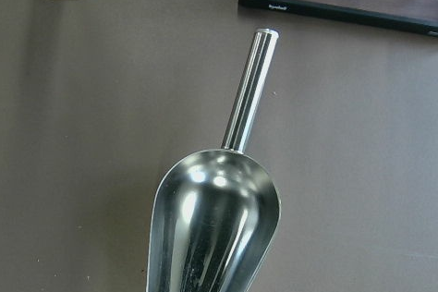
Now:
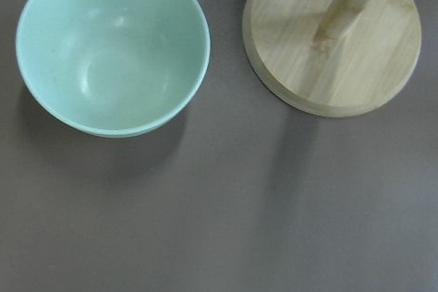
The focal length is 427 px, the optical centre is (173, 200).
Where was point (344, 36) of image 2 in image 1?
out of view
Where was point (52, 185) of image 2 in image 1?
out of view
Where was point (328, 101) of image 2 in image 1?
out of view
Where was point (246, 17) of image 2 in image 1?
out of view
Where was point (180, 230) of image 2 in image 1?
out of view
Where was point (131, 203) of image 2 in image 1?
out of view
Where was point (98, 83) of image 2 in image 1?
out of view
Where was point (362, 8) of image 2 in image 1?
out of view
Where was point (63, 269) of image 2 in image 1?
out of view
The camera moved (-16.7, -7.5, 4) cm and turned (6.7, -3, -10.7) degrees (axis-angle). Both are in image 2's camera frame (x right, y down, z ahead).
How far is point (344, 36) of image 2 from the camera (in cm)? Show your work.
Same point in image 1: out of view, so can't triangulate
Depth by eye: about 35.3 cm
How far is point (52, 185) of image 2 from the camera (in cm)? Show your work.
Same point in image 1: out of view, so can't triangulate
Depth by eye: about 33.8 cm
